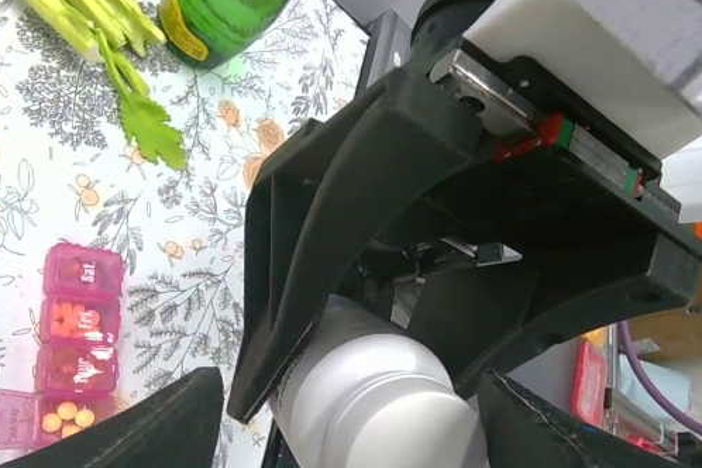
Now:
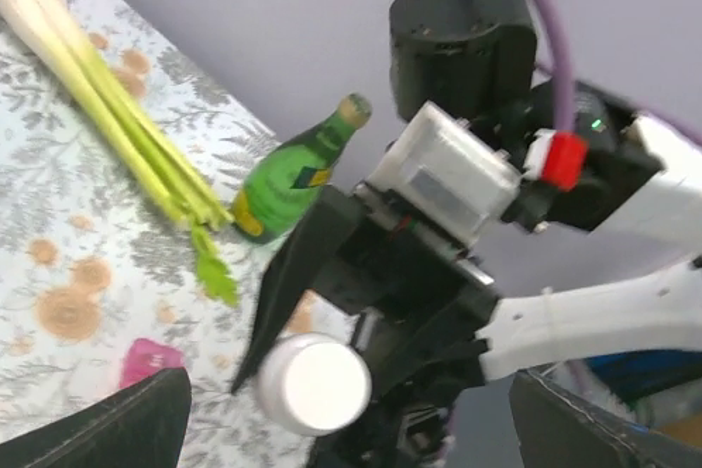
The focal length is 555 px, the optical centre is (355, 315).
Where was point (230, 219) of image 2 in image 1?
[161, 36]
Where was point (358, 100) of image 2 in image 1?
out of view
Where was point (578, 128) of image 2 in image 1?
out of view
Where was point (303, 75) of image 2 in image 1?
out of view
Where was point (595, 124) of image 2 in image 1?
out of view
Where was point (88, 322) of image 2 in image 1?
out of view
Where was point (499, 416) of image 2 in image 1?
hidden
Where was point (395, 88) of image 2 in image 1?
out of view
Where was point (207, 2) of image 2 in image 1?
out of view
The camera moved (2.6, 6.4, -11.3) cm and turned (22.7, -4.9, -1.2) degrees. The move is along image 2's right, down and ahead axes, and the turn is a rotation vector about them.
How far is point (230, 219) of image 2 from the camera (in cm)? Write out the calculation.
In image 1: (161, 36)
Lens distortion: small
Corrected for the turn = (161, 36) rotated by (-22.7, 4.9, 1.2) degrees = (233, 277)
Shift in y = 277 - 219 = 58 px
Pixels from centre = 277 - 315 = -38 px
Depth = (focal length * move down - pixels from centre * move ahead) / shift = (555 * 6.4 - (-38) * (-11.3)) / 58 = (3552 - 429.4) / 58 = 3122.6 / 58 = 53.8 cm
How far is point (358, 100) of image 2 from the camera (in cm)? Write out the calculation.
In image 1: out of view, so can't triangulate
Estimated depth: about 47.3 cm
